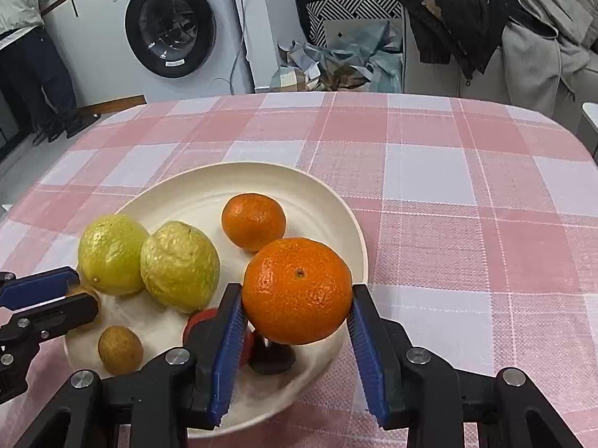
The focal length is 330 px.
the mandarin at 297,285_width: 3.8 cm.
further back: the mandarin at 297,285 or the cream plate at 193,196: The cream plate.
